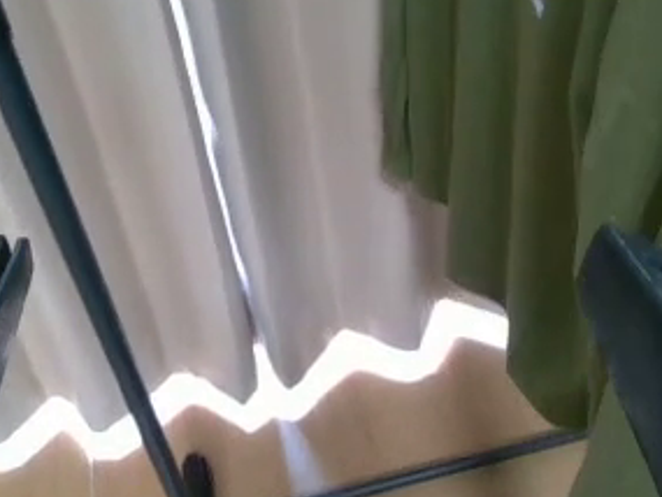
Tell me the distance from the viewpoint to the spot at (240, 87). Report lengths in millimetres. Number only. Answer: 730
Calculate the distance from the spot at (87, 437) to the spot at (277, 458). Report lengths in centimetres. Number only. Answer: 27.1
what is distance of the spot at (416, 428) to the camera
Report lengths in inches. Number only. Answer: 40.2
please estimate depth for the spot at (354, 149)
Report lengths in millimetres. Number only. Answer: 817
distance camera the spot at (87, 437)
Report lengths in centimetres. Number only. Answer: 102.3
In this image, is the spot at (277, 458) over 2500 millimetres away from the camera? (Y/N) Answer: N.
